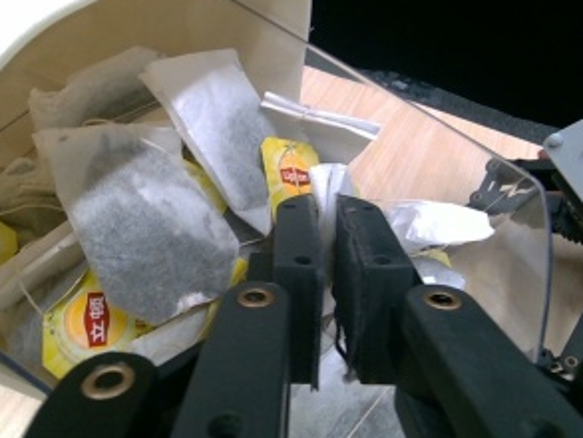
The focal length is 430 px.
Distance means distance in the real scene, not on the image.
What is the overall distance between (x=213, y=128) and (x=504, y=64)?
4.495 feet

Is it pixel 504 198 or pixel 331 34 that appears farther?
pixel 331 34

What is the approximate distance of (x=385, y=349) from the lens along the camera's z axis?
0.081 m

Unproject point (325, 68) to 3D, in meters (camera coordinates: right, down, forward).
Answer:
(0.012, -0.052, 0.148)

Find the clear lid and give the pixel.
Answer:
(462, 221)

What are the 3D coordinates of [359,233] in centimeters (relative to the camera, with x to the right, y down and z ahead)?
(1.4, 0.3, 9.1)

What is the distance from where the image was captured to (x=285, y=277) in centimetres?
8.0

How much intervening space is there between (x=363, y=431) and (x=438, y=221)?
0.067 m

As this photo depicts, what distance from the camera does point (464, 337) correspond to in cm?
6.2

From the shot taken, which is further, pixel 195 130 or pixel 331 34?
pixel 331 34

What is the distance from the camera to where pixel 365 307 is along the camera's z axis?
79 millimetres

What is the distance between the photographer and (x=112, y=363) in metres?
0.061

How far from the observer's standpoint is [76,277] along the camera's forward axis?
0.387 feet

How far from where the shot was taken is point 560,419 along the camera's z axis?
0.049m

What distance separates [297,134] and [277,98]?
0.014 metres

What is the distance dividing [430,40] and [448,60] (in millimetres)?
85

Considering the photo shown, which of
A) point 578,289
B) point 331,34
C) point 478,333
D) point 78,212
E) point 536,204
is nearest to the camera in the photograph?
point 478,333

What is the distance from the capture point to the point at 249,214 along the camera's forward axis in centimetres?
13.0
